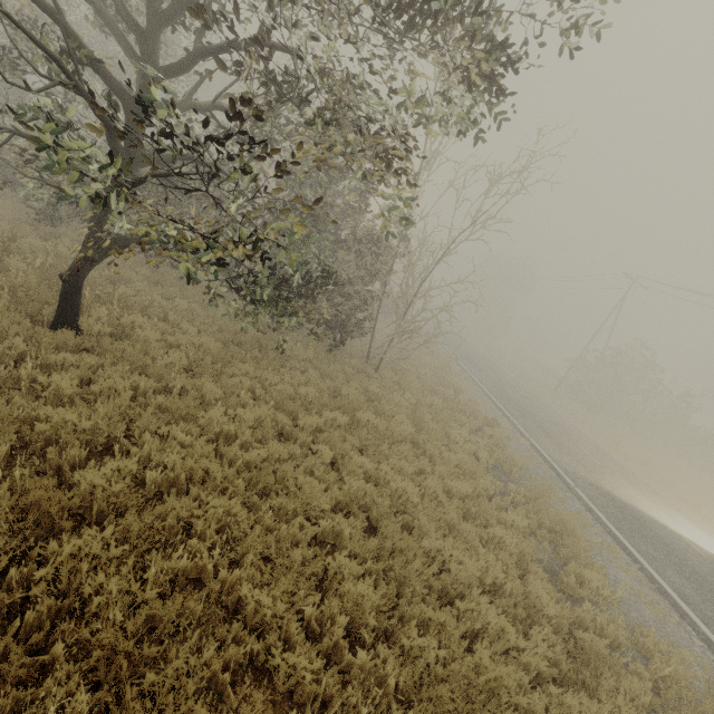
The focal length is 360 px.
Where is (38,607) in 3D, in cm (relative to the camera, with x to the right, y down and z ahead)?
(-269, 212, 302)

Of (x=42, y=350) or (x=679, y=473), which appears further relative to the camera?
(x=679, y=473)

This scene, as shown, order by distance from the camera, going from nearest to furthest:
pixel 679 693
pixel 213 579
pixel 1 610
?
pixel 1 610 → pixel 213 579 → pixel 679 693

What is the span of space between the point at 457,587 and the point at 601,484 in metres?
10.6

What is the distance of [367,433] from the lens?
29.7 ft

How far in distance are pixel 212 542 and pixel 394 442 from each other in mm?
5395

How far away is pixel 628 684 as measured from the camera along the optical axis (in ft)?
15.4

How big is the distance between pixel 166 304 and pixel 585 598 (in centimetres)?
1188

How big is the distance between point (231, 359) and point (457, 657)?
7.18m

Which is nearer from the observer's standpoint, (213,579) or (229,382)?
(213,579)

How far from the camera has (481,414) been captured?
14.7 meters

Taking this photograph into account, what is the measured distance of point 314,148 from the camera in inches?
163

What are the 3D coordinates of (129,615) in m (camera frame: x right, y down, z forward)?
(-2.15, 2.45, 3.39)

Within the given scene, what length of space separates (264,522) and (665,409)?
108 ft

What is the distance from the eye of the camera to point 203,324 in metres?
10.9

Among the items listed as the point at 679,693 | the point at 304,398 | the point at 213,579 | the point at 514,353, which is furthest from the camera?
the point at 514,353

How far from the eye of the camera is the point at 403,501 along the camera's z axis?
23.7ft

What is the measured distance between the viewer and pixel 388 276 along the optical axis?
12852mm

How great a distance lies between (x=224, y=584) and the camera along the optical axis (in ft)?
13.5

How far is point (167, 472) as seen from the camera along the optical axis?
4.95 meters

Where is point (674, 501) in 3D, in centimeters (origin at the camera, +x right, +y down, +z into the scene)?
(1477, 672, 1661)

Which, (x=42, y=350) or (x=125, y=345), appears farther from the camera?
(x=125, y=345)
